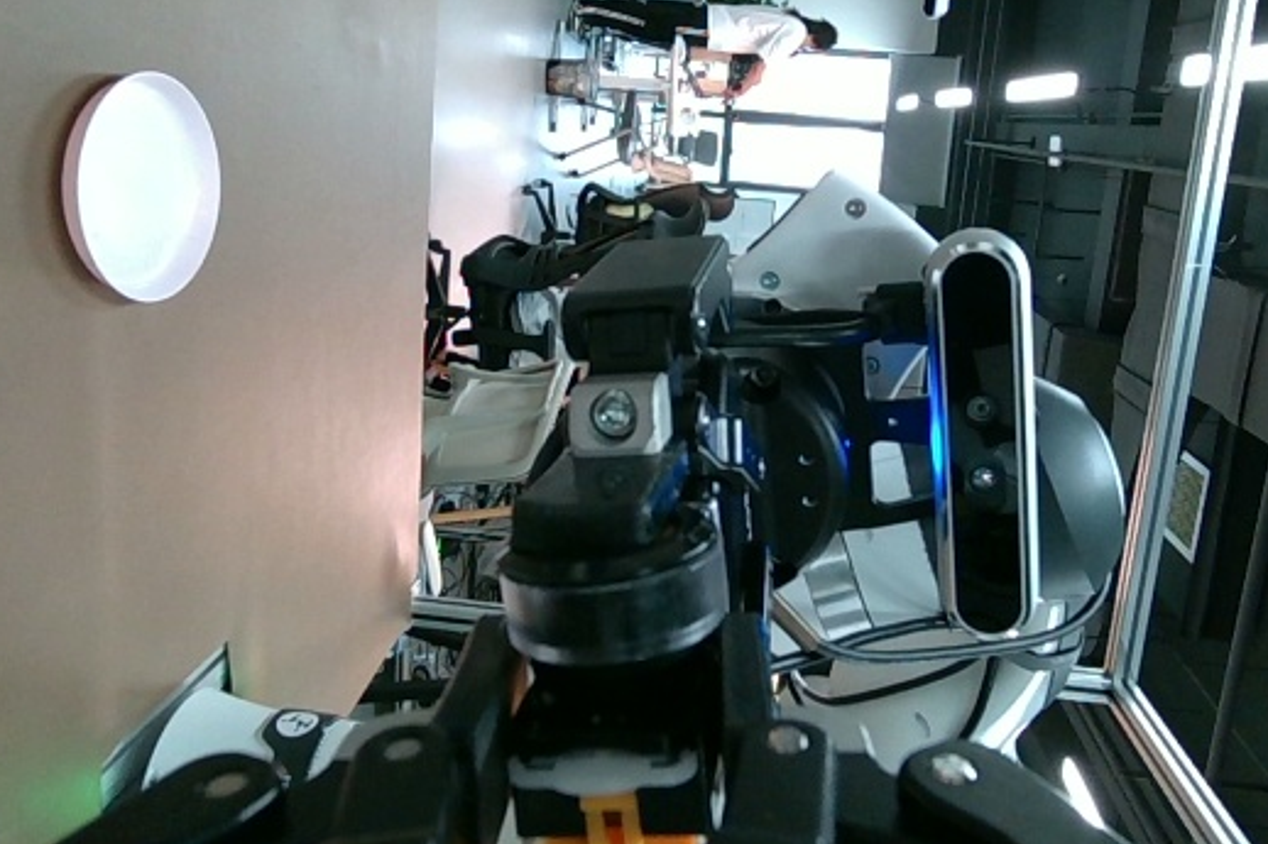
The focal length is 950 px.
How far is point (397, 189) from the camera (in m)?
1.353
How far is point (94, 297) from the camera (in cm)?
73.2
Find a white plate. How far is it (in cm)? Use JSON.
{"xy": [143, 170], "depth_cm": 76.3}
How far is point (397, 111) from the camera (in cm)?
132.8
